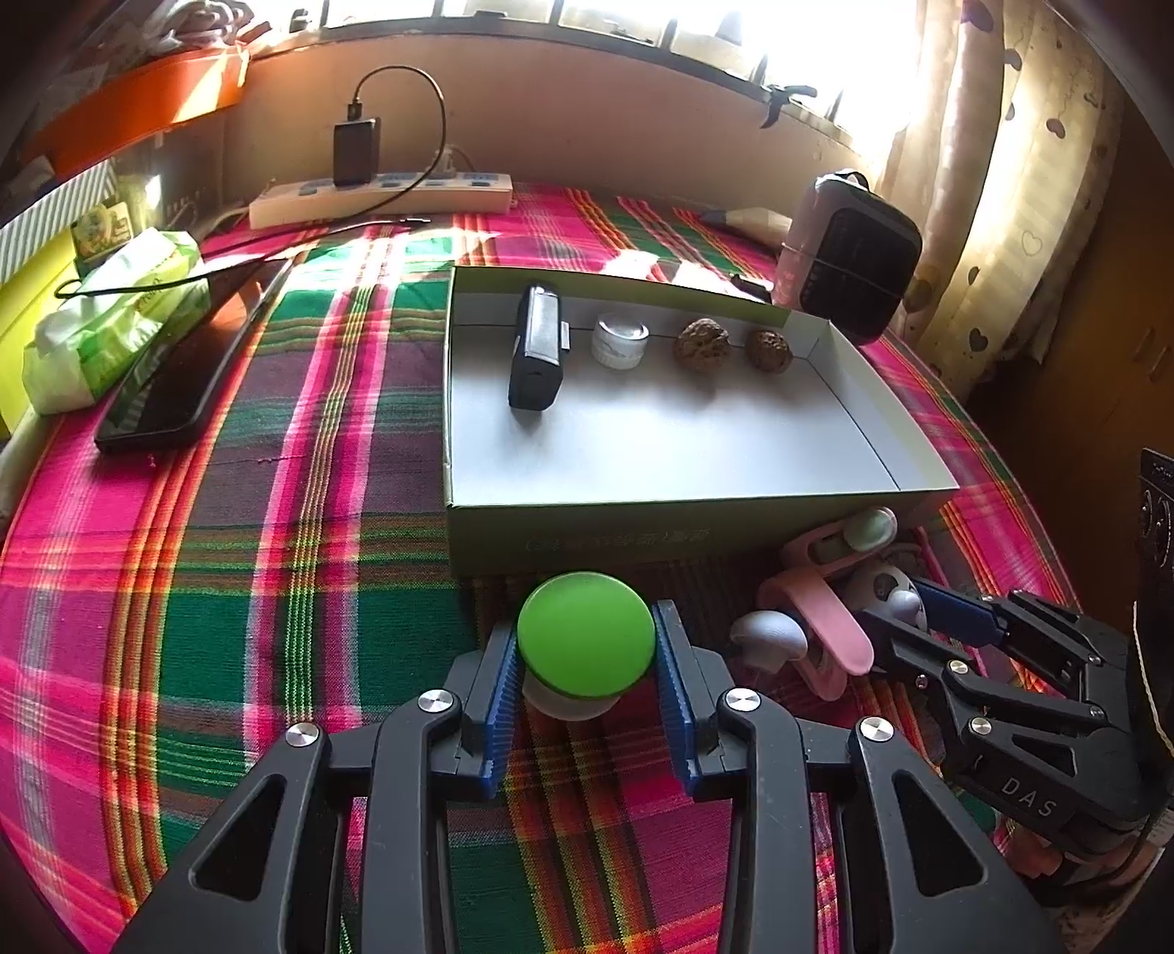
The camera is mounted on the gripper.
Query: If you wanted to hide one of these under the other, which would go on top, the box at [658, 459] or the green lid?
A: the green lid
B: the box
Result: B
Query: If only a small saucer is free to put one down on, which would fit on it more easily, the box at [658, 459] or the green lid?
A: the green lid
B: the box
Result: A
